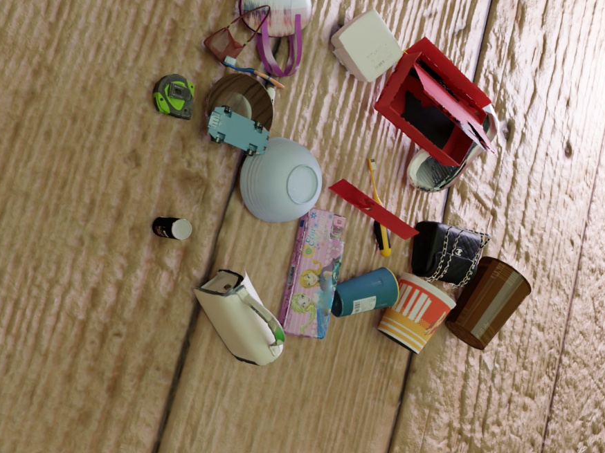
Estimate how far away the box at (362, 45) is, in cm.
120.0
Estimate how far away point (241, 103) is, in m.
1.03
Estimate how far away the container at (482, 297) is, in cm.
138.5
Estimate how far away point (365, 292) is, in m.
1.16
